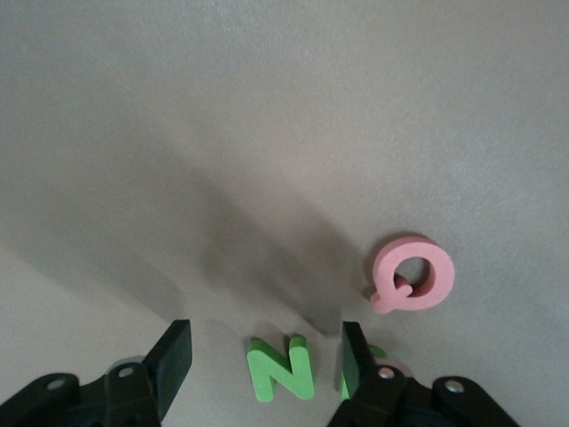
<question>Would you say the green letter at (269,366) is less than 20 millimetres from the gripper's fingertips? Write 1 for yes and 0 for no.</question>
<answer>1</answer>
